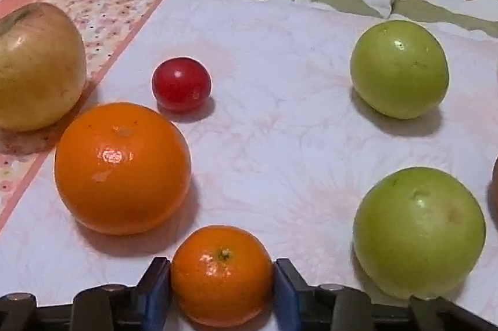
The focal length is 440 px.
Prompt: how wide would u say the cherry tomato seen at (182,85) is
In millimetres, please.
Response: Maybe 31 millimetres.

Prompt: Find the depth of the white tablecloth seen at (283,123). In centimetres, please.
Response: About 23.1 centimetres from the camera.

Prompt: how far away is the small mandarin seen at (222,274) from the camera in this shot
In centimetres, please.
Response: Somewhere near 12.7 centimetres.

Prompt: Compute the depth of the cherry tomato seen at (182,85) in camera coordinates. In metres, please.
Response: Looks like 0.223 metres.

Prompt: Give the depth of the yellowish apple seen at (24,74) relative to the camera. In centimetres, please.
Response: I'd say 19.3 centimetres.

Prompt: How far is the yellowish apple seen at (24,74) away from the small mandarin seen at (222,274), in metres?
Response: About 0.139 metres.

